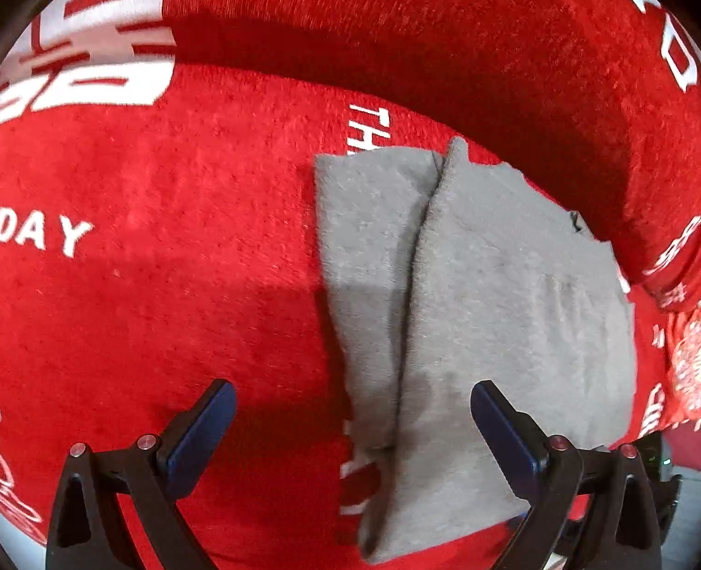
Less than 300 millimetres from the camera: is that where the red printed cover at column 166, row 262 is?
Answer:
Yes.
Say which is nearer to the lens: the fuzzy grey garment at column 512, row 308 or point column 389, row 519. Use a full sentence.
Answer:
Comparing how far the fuzzy grey garment at column 512, row 308 and point column 389, row 519 are from the camera, the nearer is point column 389, row 519.
Distance of point column 349, row 390 from the lens? Use a full sentence.
Answer:
From the lens, point column 349, row 390 is about 131 millimetres away.
